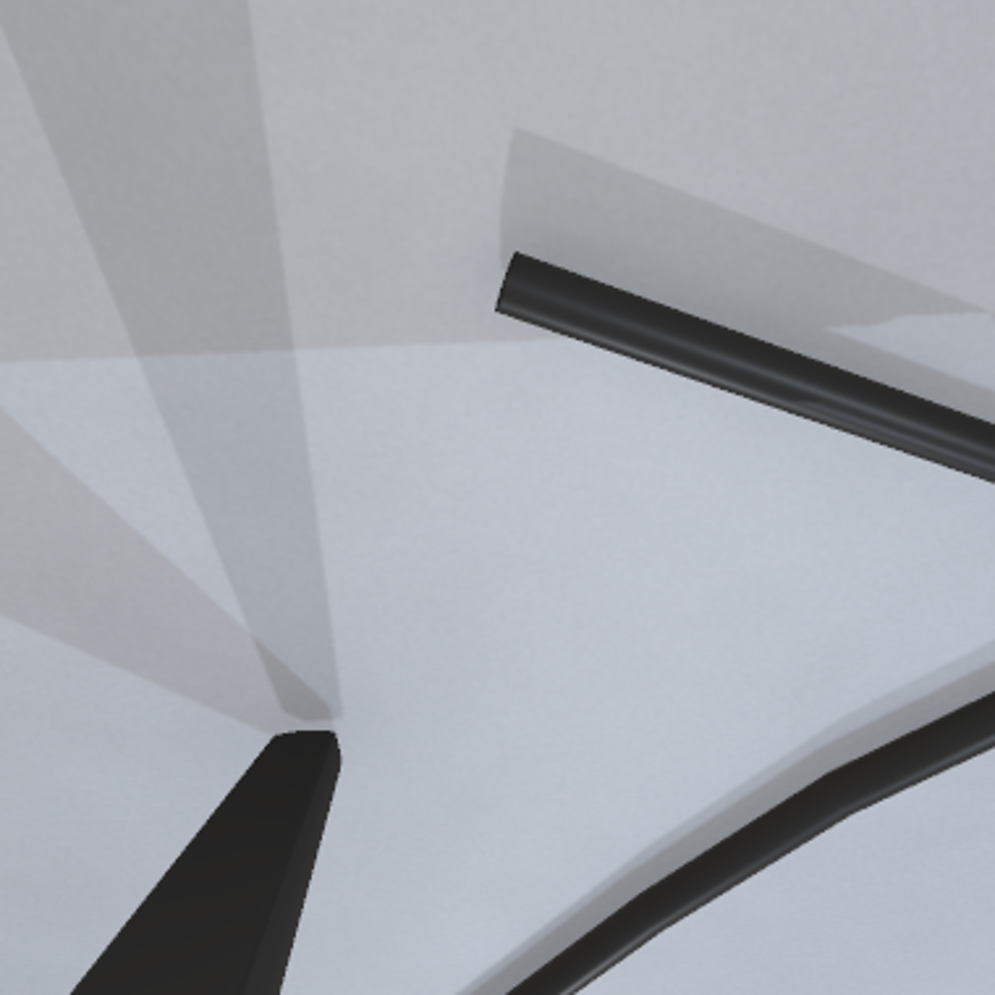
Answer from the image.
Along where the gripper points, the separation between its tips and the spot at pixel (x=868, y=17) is 0.5 centimetres.
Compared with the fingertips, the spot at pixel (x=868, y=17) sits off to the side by 0.6 centimetres to the right.
